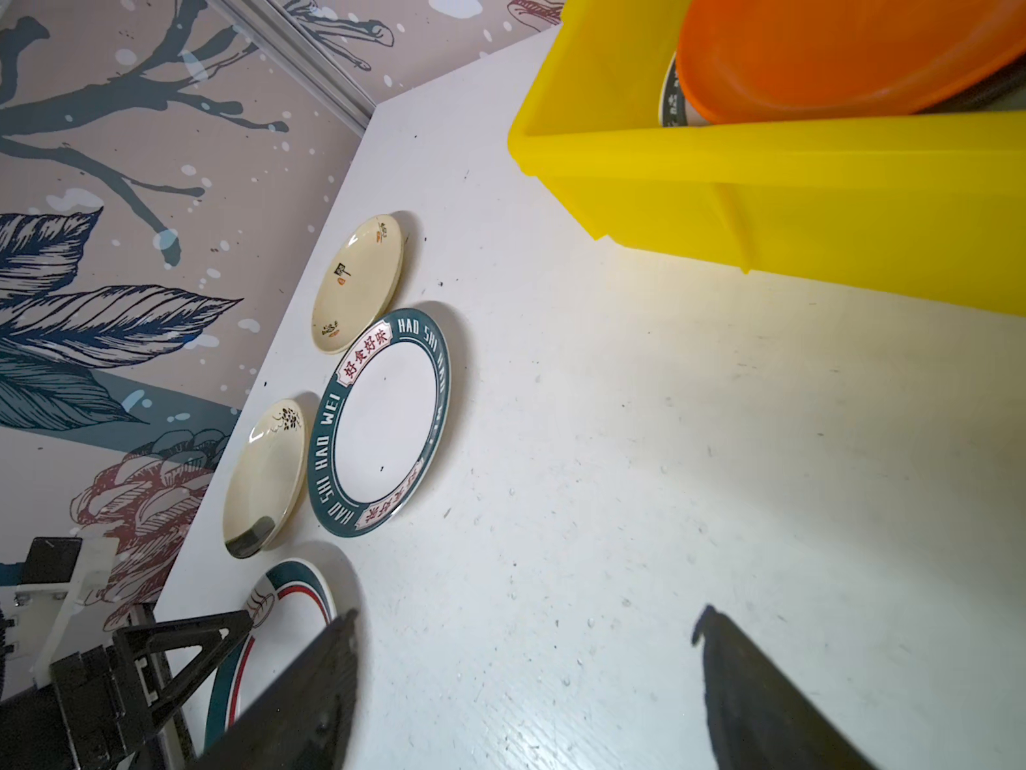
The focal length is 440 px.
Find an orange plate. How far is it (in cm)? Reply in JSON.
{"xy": [769, 58], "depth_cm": 19.7}
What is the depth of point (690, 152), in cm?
15.3
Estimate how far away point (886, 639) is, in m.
0.156
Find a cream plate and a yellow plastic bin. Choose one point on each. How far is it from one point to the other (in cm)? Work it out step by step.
Cream plate: pixel (365, 267), depth ≈ 49.0 cm
Yellow plastic bin: pixel (995, 210), depth ≈ 12.0 cm
Offset across the image ≈ 32.0 cm
Depth offset = 49.0 - 12.0 = 37.0 cm
Straight-line distance = √(offset across the image² + depth offset²) = √(32.0² + 37.0²) = 48.9 cm
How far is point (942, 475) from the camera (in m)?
0.161
